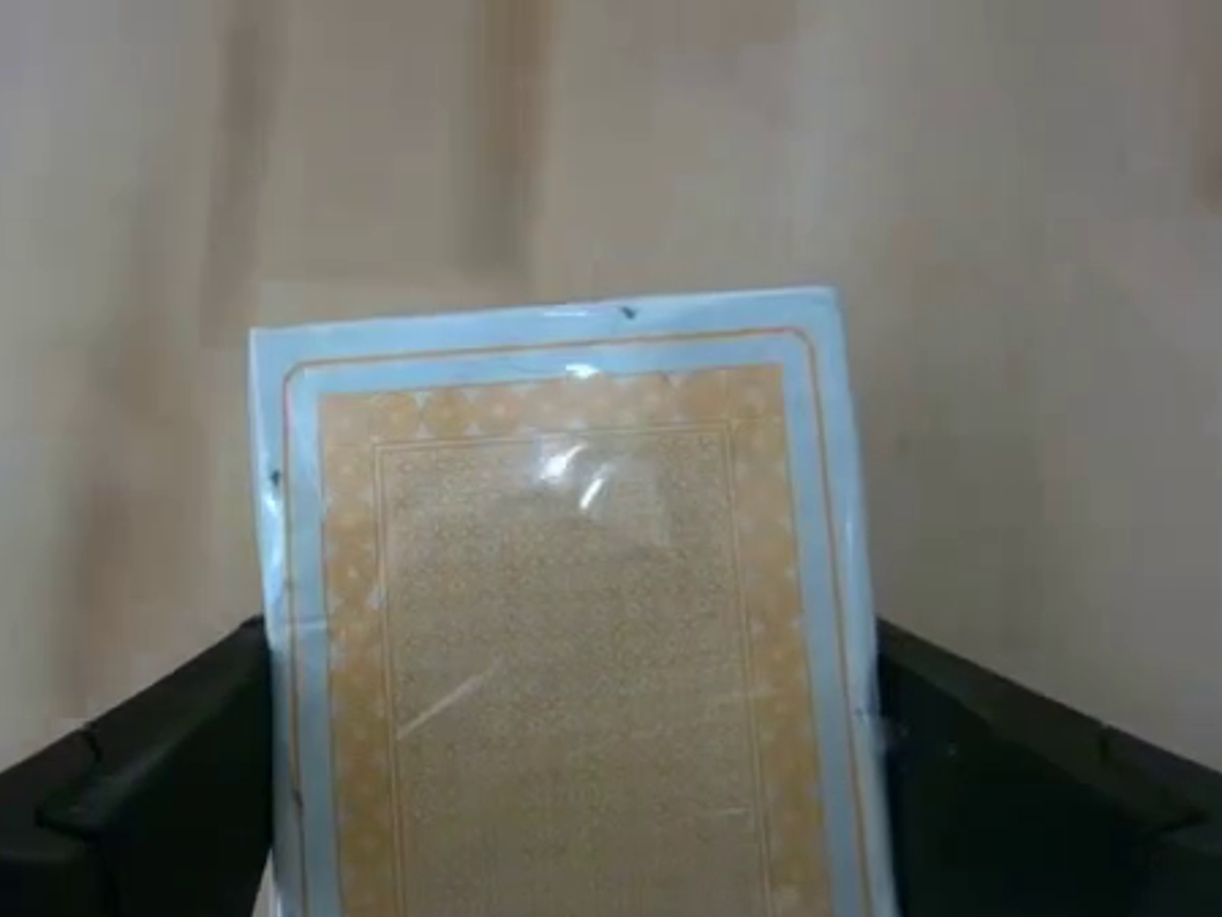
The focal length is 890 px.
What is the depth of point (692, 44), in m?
0.12
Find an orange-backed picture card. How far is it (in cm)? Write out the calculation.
Pixel: (578, 798)
Endpoints: (276, 656), (872, 631)
Size in pixels = sqrt((872 - 276)^2 + (656 - 631)^2) = 597 px
Physical size ≈ 6.2 cm
Distance = focal length * physical size / size in pixels = 890 * 6.2 / 597 = 9.2 cm
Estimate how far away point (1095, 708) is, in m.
0.10
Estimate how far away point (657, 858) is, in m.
0.09
